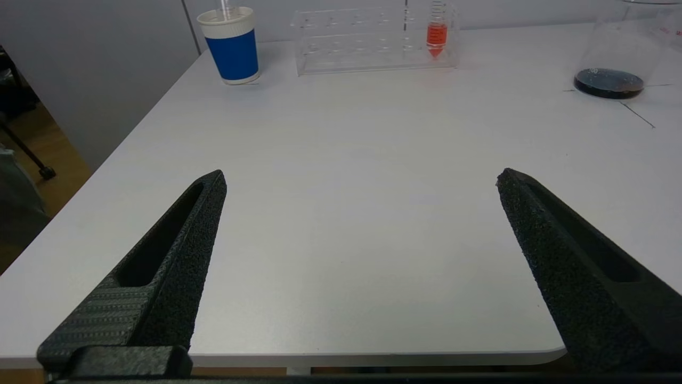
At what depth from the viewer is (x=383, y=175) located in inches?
12.94

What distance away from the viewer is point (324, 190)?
0.319 m

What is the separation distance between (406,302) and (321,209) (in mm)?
110

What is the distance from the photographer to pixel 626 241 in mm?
248

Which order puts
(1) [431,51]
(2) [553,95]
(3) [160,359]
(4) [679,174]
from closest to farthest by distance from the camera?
1. (3) [160,359]
2. (4) [679,174]
3. (2) [553,95]
4. (1) [431,51]

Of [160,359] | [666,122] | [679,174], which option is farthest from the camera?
[666,122]

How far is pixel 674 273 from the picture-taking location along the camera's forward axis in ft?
0.744

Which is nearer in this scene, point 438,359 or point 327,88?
point 438,359

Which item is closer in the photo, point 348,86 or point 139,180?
point 139,180

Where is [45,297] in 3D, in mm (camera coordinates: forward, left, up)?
(254, 218, -80)

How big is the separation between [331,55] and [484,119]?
10.43 inches

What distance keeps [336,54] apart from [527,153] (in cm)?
32.7

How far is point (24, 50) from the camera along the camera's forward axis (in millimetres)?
748

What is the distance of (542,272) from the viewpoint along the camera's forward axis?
9.4cm

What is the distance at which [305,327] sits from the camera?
220mm

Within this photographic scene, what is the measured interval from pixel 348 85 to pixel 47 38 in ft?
2.288

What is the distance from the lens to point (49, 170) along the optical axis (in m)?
1.632

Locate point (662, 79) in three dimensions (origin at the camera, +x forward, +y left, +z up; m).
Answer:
(0.419, -0.399, 0.135)

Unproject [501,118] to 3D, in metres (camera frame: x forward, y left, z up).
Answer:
(0.389, -0.186, 0.080)

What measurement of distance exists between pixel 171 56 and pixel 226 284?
67.4 cm

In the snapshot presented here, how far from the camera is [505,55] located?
1.737 ft

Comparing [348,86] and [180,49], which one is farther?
[180,49]

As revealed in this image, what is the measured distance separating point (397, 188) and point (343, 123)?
131 millimetres
